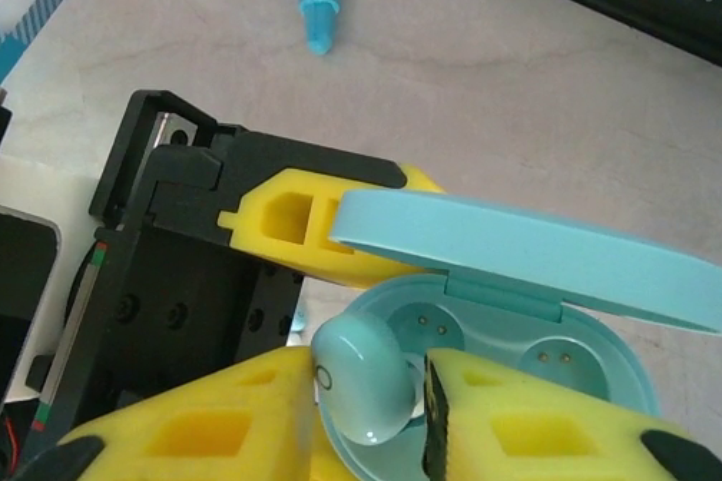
> If one sentence says the lid is not left of centre and another says the lid is not right of centre, which sentence is correct, the first or the second?
The first
> Suppose the picture is shown in a mirror. Does the lid then appear on the right?
No
